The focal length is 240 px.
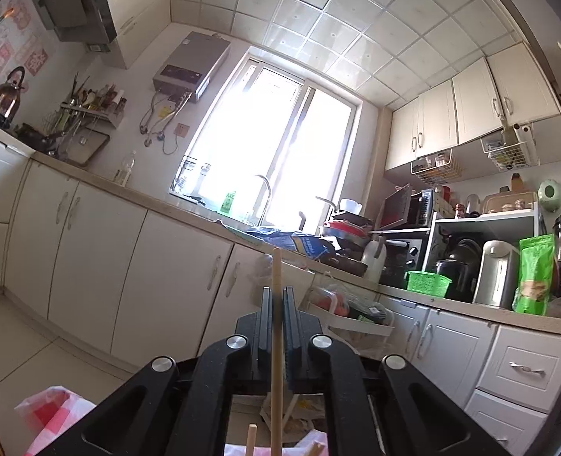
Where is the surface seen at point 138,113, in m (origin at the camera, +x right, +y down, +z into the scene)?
(-0.951, -0.784, 1.275)

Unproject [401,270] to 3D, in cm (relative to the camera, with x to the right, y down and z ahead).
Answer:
(67.7, 23.2, 120.6)

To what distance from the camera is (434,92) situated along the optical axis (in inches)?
51.97

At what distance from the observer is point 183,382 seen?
0.06 meters

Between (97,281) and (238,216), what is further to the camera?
(238,216)

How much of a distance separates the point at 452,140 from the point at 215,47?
1680 millimetres

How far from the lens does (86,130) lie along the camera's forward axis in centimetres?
106.8

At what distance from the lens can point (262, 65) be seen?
1.72 m

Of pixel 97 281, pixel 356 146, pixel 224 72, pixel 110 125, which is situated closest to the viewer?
pixel 97 281

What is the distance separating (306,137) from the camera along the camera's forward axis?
177.8cm

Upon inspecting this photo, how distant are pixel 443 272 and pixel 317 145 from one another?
4.296ft

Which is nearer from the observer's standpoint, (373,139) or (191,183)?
(191,183)

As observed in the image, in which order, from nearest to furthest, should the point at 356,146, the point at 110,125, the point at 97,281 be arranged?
1. the point at 97,281
2. the point at 110,125
3. the point at 356,146

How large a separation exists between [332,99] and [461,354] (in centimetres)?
206.6

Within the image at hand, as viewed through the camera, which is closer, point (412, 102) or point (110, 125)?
point (110, 125)

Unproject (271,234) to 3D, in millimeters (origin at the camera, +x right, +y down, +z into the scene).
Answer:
(-42, 29, 1117)

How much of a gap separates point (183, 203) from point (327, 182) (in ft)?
3.44

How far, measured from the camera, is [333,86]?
1.81 m

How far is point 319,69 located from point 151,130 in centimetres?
143.1

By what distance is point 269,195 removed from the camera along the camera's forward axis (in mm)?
1530

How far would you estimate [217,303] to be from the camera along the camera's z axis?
34.70 inches

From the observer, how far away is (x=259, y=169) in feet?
5.38

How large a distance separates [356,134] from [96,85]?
209.1 centimetres
